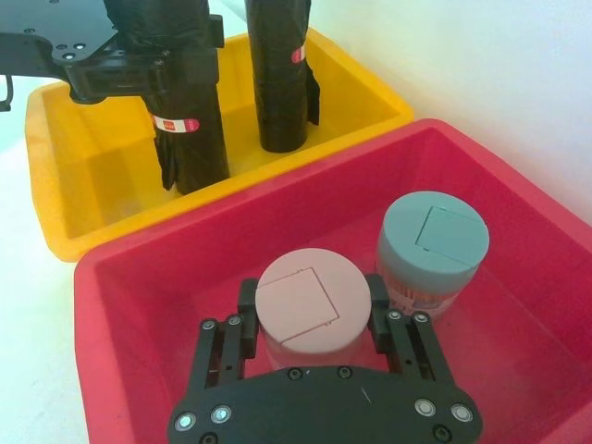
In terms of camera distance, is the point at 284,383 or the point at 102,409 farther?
the point at 102,409

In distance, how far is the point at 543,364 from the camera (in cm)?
20.3

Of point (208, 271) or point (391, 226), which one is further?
point (208, 271)

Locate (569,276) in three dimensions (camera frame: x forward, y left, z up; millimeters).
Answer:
(188, -142, -28)

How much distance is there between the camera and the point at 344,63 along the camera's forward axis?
0.29 meters

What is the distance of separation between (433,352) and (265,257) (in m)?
0.14

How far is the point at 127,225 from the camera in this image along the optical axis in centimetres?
19.2

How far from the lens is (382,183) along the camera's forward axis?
250 mm

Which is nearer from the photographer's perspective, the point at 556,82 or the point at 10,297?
the point at 556,82

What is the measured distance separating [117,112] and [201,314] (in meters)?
0.20

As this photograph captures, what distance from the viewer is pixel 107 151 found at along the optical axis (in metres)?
0.33

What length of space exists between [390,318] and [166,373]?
0.449 feet

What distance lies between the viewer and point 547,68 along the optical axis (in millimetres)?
205

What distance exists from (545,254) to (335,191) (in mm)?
122

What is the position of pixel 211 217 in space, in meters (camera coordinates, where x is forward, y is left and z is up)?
(0.198, 0.047, 0.002)

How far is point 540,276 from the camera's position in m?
0.20

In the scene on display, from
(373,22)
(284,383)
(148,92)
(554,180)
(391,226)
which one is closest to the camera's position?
(284,383)

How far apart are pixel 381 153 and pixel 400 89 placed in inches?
4.46

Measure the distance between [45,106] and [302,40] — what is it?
0.634 ft

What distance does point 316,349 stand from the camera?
145 millimetres

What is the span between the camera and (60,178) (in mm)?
221

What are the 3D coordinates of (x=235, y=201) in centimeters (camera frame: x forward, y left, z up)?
(20.2, 3.4, 1.1)

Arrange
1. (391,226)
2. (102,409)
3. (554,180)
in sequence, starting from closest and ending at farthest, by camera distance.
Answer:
(102,409) < (391,226) < (554,180)
